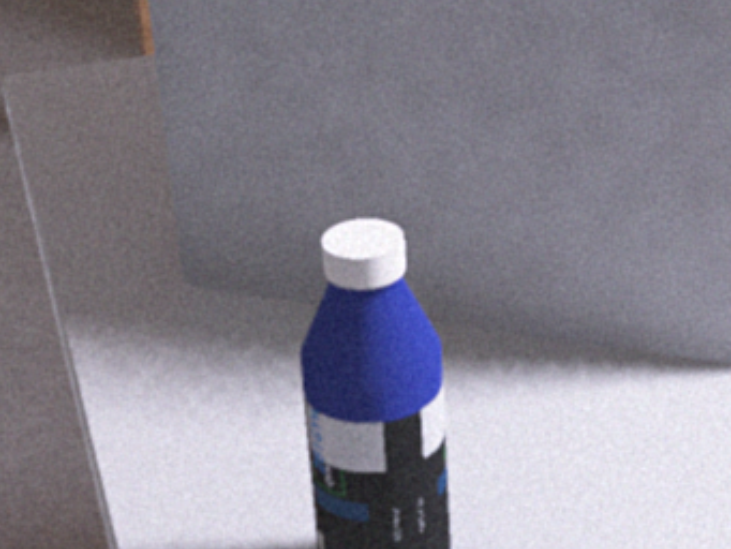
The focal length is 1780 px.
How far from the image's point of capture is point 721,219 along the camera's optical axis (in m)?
0.824

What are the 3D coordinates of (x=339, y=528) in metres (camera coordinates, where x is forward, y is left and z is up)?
(0.701, 0.010, -0.098)

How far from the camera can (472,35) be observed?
32.54 inches

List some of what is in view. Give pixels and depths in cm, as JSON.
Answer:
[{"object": "bottle", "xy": [376, 432], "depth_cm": 67.3}]

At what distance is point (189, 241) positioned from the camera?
94.7 cm

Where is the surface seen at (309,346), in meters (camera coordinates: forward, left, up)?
(0.677, 0.021, -0.027)

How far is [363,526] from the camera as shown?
695 mm

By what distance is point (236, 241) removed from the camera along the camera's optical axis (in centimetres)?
93.6

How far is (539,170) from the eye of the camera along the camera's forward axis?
2.783 feet

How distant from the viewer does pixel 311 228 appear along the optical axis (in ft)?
2.999

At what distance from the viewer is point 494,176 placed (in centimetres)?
85.9
